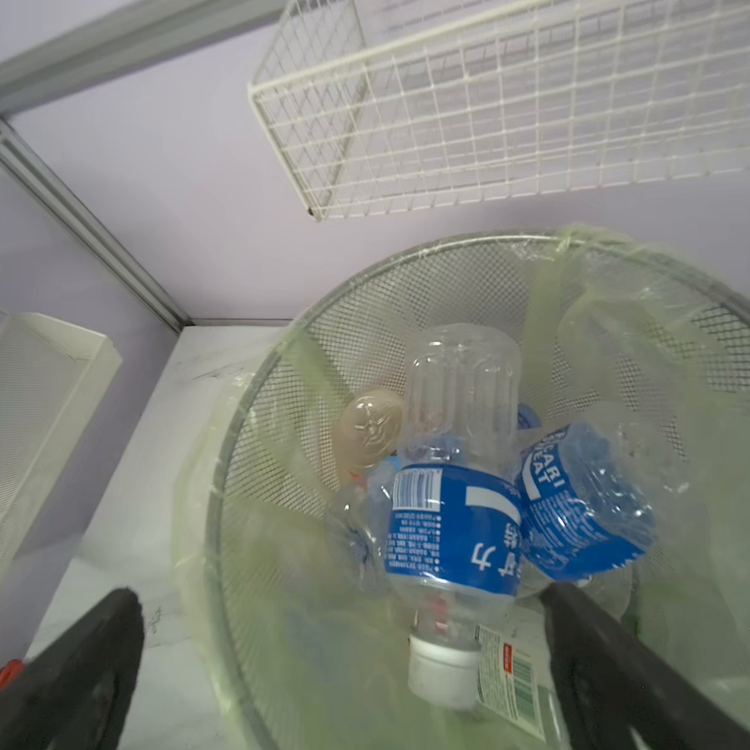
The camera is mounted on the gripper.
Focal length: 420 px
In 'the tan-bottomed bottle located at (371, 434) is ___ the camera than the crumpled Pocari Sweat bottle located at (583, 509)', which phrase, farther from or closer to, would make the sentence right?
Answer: farther from
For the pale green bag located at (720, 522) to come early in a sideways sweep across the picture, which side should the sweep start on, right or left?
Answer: right
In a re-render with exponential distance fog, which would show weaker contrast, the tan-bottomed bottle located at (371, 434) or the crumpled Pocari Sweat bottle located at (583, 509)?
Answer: the tan-bottomed bottle
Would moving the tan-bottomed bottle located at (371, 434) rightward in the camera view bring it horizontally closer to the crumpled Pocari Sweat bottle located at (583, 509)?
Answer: yes
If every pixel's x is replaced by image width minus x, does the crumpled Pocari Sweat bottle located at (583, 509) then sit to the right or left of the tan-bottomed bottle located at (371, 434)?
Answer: left
